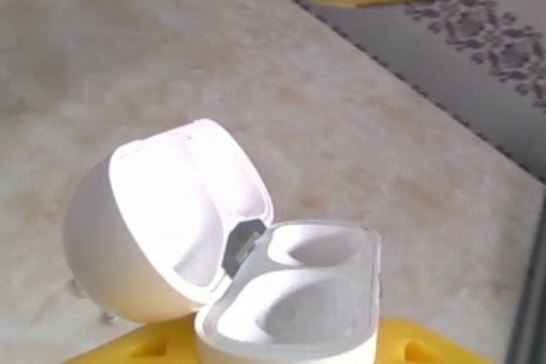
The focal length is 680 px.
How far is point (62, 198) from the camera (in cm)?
40.3
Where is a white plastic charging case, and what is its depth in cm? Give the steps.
Position in the image: (172, 236)
Edge pixels: (76, 191), (378, 283)
Apparent size = √((378 − 76)² + (283 − 191)²) = 316 px
Physical size ≈ 3.9 cm
Distance from the camera = focal length × physical size / apparent size = 680 × 3.9 / 316 = 8.4 cm
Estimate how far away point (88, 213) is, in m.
0.075
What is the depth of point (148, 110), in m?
0.499
